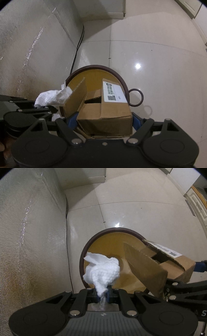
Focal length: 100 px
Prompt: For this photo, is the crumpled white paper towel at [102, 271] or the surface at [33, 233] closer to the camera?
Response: The crumpled white paper towel at [102, 271]

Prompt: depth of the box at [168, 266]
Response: 13.2 cm

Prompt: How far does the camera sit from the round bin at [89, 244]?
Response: 28.5 cm

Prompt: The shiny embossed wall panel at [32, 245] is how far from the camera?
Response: 21.4 cm

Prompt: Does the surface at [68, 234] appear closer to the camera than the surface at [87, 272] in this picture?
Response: No

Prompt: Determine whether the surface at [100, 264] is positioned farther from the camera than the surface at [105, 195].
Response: No

